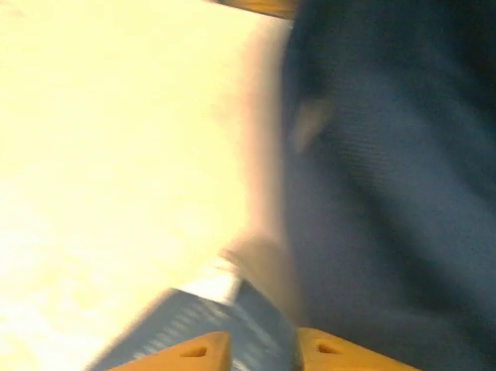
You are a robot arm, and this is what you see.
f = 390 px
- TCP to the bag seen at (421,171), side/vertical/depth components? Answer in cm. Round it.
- 6cm right, 2cm up, 8cm forward.
